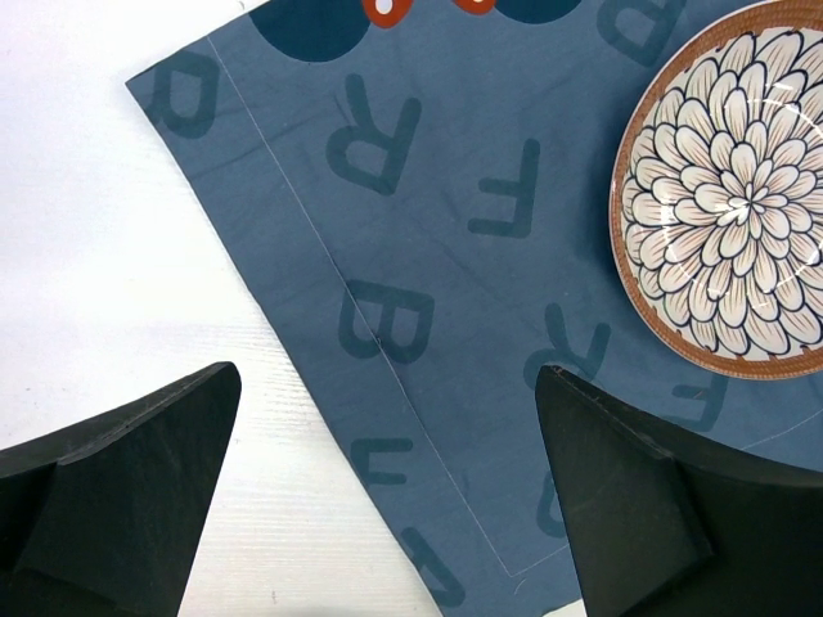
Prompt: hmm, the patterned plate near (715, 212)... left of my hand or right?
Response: Right.

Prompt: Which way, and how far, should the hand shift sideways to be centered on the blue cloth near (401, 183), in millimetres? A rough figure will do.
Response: Right: 2 millimetres.

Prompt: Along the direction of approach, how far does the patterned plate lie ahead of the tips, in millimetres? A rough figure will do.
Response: 156 millimetres.

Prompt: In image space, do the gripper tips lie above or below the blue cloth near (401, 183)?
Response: Below.

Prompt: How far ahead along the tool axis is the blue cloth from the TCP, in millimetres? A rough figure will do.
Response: 159 millimetres.

